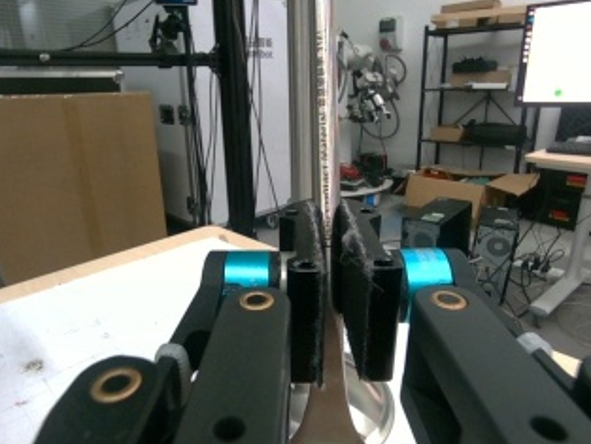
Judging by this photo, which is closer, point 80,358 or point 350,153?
point 80,358

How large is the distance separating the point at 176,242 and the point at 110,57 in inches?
32.61

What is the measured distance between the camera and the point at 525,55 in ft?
5.380

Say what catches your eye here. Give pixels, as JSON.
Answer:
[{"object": "flat shaft", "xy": [327, 392]}]

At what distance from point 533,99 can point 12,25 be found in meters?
2.865

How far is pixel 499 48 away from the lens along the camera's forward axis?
10.005ft

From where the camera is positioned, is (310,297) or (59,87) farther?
(59,87)

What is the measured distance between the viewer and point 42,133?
5.528ft

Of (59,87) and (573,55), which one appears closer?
(573,55)

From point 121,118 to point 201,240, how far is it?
1.381m

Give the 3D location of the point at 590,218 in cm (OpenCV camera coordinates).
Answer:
(117.4, -1.5, 166.3)

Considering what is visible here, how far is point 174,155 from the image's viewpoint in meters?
2.385

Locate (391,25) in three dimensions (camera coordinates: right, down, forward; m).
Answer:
(0.801, -1.640, 3.432)

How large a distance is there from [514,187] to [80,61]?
2.326m

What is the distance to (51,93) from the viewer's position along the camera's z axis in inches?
72.12

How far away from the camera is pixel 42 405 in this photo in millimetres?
358

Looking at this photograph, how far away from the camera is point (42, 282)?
60.4 centimetres

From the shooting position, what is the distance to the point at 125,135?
1.888 m
